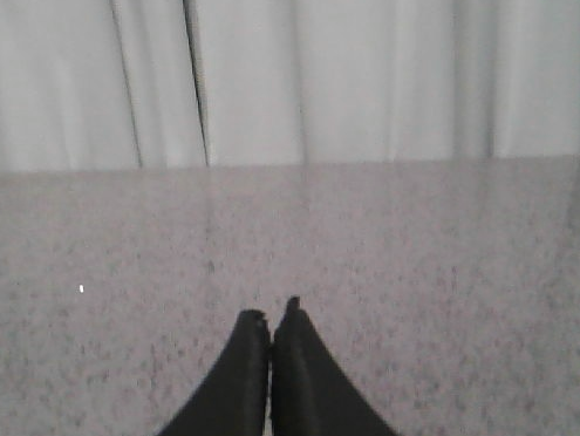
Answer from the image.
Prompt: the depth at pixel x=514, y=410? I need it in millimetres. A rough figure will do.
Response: 255

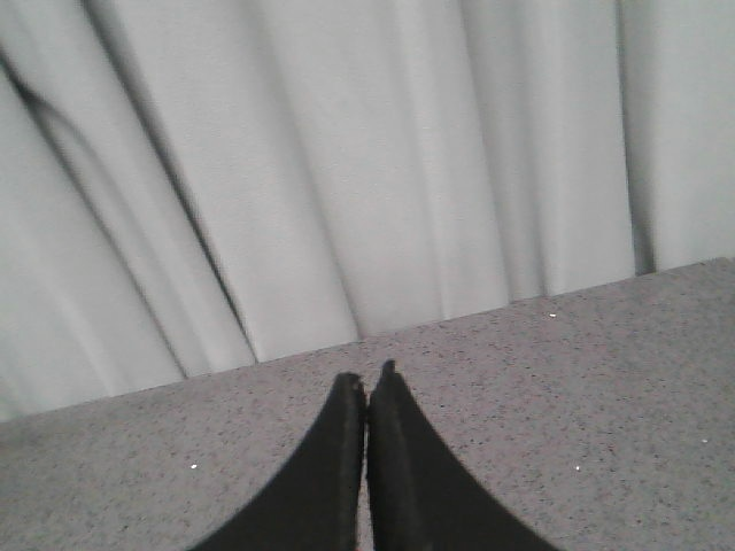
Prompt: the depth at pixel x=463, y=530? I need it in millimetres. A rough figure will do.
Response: 65

